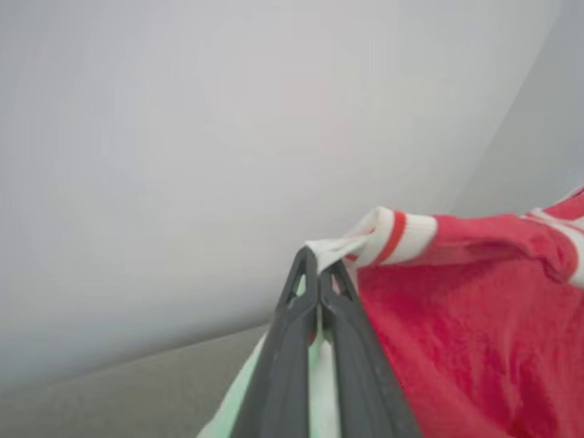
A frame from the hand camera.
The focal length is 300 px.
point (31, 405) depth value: 26.8 cm
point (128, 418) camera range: 27.2 cm
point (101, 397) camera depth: 28.5 cm
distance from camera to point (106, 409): 27.6 cm
